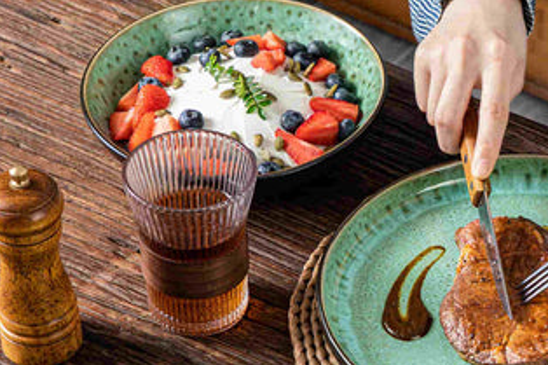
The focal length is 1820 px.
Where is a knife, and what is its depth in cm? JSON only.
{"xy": [482, 206], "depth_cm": 119.8}
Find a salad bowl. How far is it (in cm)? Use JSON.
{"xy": [217, 21], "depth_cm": 139.8}
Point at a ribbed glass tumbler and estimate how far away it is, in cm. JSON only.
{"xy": [192, 227], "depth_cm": 112.8}
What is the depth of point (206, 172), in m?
1.168
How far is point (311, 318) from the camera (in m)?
1.191
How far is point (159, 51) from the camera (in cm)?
137.7
